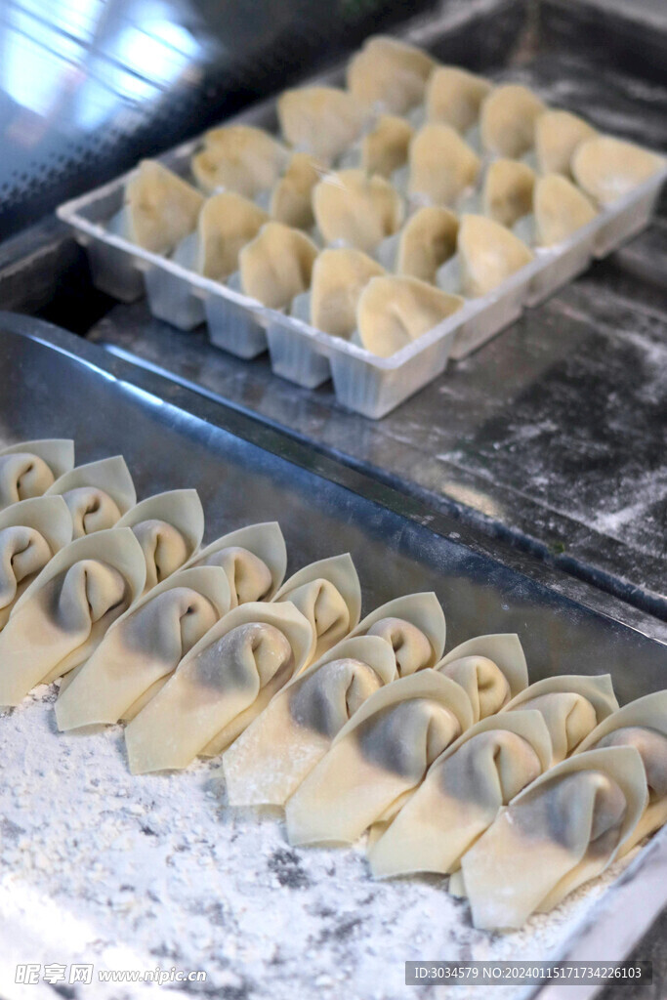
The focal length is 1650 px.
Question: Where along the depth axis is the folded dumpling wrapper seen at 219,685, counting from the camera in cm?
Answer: 46.4 centimetres.

